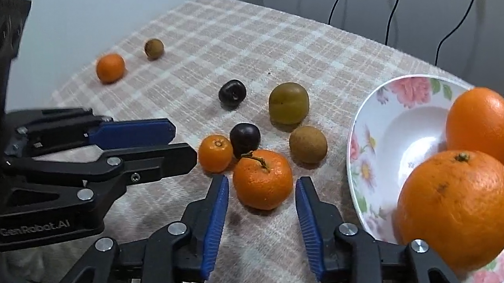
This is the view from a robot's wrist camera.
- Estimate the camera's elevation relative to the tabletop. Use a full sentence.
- The lens's height over the tabletop is 0.152 metres.
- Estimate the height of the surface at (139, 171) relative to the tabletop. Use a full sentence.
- The surface at (139, 171) is 0.059 metres above the tabletop.
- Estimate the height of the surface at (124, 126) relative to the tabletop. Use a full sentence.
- The surface at (124, 126) is 0.051 metres above the tabletop.
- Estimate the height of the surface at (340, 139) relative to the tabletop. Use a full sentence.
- The surface at (340, 139) is 0.000 metres above the tabletop.
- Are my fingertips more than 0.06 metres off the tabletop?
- No.
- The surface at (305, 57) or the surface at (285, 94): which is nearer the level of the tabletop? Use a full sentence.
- The one that's lower is the surface at (305, 57).
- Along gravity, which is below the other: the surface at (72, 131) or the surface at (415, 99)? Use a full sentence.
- The one that's lower is the surface at (415, 99).
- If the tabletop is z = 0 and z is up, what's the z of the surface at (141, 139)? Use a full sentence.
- Relative to the tabletop, the height of the surface at (141, 139) is 0.038 metres.
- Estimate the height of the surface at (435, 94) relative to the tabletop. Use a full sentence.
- Relative to the tabletop, the height of the surface at (435, 94) is 0.025 metres.
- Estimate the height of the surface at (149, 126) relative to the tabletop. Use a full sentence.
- The surface at (149, 126) is 0.042 metres above the tabletop.
